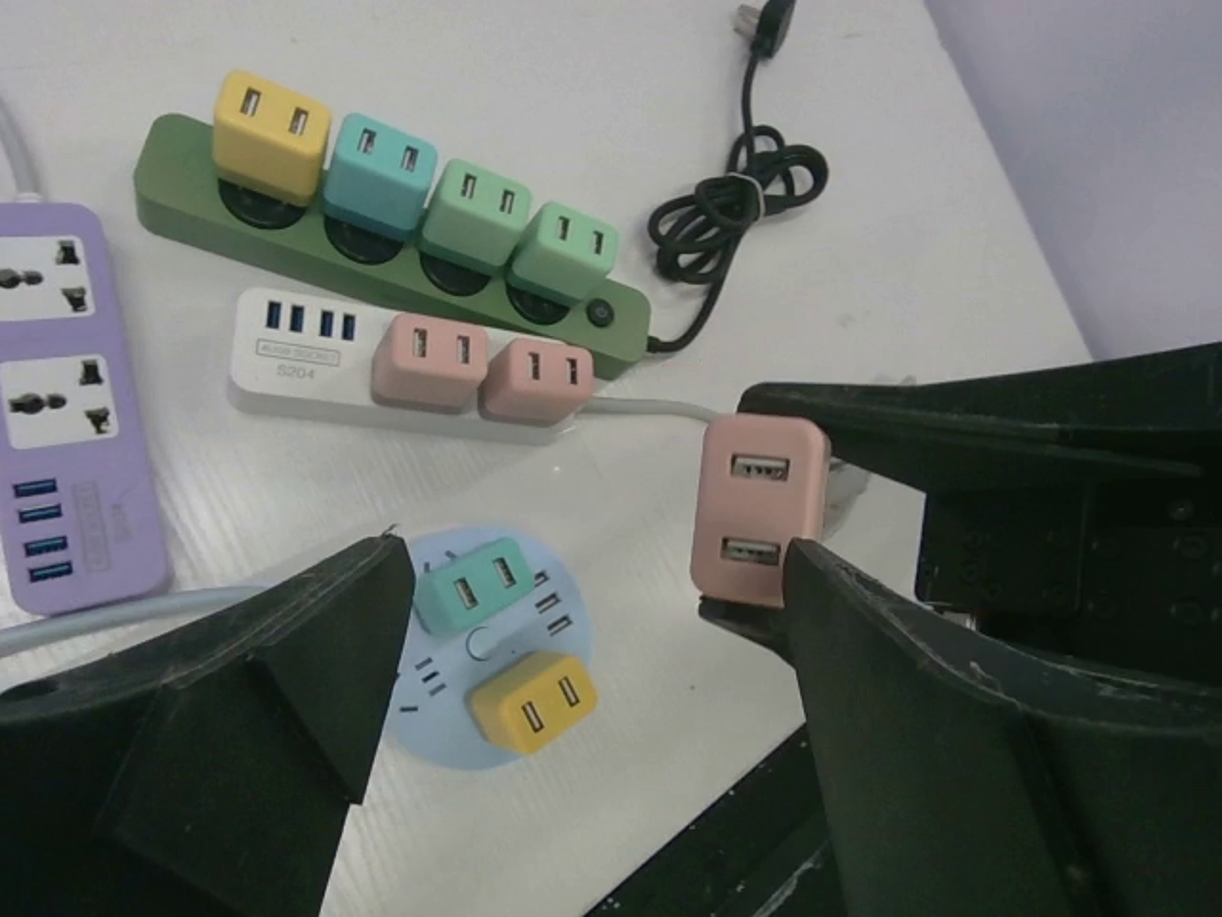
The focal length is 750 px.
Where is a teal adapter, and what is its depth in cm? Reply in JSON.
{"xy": [379, 176], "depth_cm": 30.5}
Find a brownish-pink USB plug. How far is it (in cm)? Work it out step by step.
Location: (760, 463)
Opposite edges: (749, 602), (770, 417)
Span in pixels = sqrt((770 - 749)**2 + (602 - 417)**2) = 186 px
Physical span ~ 3.9 cm
Depth = focal length * physical span / span in pixels = 750 * 3.9 / 186 = 15.7 cm
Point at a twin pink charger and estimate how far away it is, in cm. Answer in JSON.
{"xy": [430, 362], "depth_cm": 29.9}
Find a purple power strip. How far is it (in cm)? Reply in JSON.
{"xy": [86, 549], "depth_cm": 27.1}
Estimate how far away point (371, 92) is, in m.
0.39
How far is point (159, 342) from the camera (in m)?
0.32
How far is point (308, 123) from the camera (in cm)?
29.4
